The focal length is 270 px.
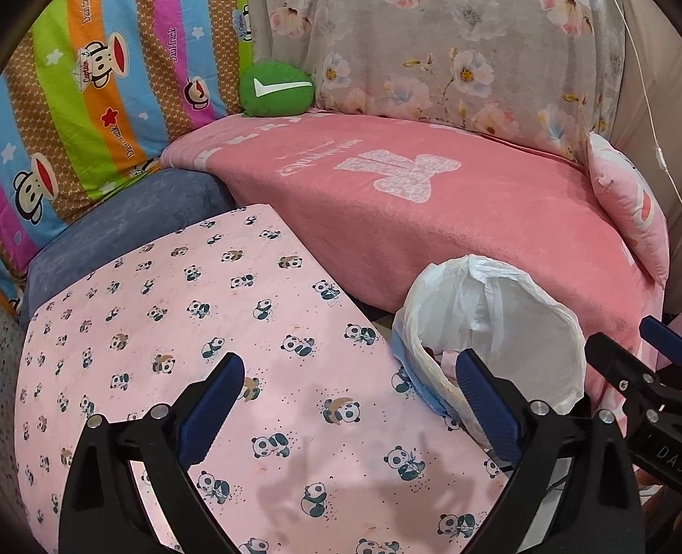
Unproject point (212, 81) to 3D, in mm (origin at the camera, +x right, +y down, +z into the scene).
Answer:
(-545, -813, 827)

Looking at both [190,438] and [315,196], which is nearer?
[190,438]

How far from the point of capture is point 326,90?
99.6 cm

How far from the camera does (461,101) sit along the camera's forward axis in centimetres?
74.1

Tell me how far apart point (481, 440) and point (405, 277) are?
0.310 meters

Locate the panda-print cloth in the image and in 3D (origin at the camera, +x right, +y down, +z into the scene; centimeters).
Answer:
(167, 304), at (-24.8, 3.9, 33.1)

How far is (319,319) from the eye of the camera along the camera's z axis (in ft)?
1.029

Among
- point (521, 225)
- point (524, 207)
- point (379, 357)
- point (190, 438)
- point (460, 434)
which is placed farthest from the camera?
point (524, 207)

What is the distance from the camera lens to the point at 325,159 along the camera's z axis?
0.573m

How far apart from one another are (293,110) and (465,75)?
0.742 m

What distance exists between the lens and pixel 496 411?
0.071 m

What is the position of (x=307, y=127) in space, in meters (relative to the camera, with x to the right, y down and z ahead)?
(-0.118, -0.508, 0.822)

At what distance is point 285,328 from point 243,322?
54 millimetres

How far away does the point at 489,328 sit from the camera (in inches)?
15.24

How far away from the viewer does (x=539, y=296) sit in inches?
12.08

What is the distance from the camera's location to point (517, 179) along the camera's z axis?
0.518 meters

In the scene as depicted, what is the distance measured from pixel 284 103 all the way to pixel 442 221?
3.288 feet

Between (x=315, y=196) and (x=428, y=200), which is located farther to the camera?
(x=315, y=196)
